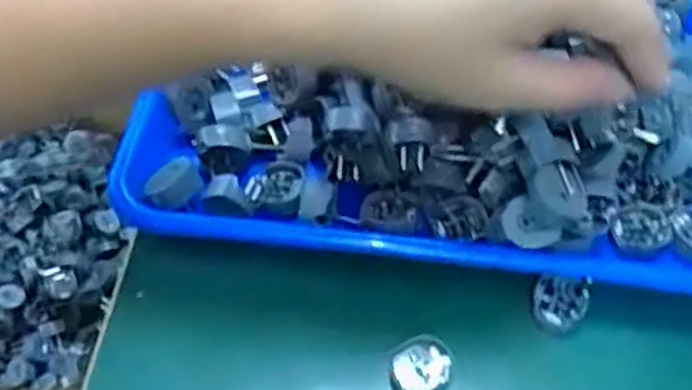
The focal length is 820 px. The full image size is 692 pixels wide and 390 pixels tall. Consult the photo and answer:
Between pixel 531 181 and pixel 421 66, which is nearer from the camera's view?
pixel 421 66

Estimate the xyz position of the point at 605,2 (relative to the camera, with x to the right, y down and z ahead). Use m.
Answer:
(0.093, -0.069, 0.295)

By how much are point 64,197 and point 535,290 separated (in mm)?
661

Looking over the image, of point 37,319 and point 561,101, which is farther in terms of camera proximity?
point 37,319

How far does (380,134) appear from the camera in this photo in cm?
40.8

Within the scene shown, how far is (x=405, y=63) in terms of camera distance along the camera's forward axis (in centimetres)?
32.2

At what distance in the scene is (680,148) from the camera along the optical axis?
0.423 meters

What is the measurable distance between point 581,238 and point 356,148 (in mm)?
119

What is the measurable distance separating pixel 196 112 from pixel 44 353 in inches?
19.51

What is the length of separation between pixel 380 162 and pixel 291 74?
7.0 centimetres

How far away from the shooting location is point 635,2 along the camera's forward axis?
0.301 m

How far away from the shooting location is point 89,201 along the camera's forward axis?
0.940 m

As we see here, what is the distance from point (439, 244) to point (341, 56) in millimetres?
113

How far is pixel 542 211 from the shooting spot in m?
0.386

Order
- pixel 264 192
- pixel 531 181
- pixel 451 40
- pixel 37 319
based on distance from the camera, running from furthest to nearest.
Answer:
pixel 37 319 → pixel 264 192 → pixel 531 181 → pixel 451 40

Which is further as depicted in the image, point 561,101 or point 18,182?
point 18,182

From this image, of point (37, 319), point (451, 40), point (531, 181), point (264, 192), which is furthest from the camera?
point (37, 319)

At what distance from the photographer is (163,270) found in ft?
1.366

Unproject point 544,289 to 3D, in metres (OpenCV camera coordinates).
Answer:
(0.096, 0.046, 0.399)

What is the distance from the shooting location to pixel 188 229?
0.396m

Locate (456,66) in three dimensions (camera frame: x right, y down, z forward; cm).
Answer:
(4.3, -5.0, 31.9)

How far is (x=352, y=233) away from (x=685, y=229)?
0.571ft

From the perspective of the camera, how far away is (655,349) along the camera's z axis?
39.1cm
